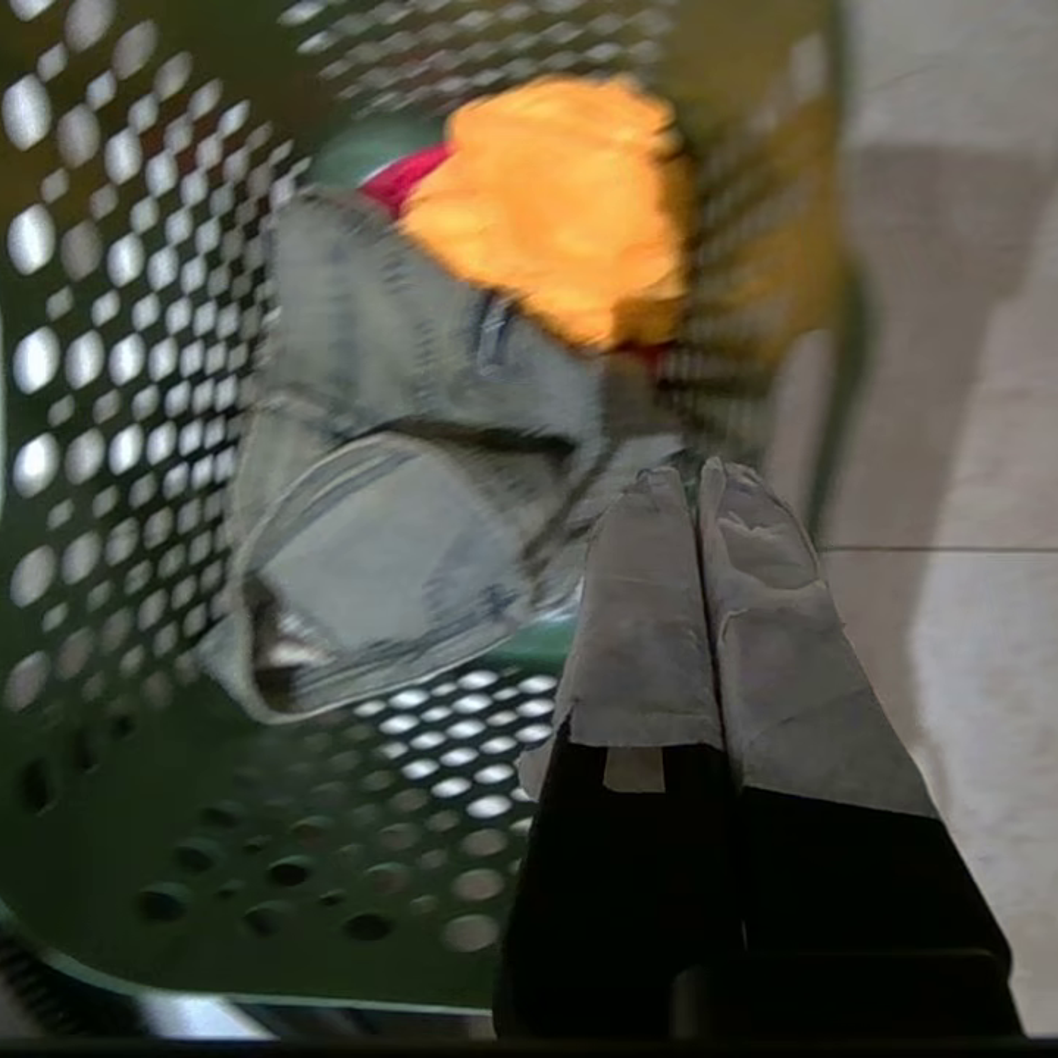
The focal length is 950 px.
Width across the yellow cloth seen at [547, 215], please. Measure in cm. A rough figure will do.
About 13 cm
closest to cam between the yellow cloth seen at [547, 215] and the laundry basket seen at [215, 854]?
The laundry basket
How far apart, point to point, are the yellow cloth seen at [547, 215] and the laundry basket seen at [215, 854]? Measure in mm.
About 315 mm
